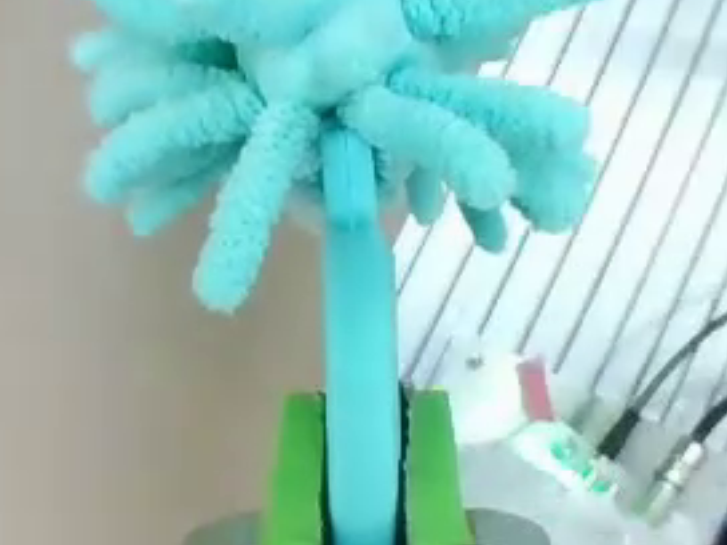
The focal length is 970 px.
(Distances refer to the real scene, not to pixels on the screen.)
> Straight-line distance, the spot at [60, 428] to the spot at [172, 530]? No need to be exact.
7 centimeters.
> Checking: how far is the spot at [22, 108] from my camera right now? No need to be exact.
41 centimeters.
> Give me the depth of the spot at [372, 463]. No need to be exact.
12 centimeters.
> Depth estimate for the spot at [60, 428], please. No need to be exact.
43 centimeters.
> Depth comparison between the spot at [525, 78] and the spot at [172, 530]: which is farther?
The spot at [525, 78].
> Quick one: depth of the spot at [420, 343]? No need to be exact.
61 centimeters.
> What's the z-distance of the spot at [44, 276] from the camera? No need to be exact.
42 centimeters.
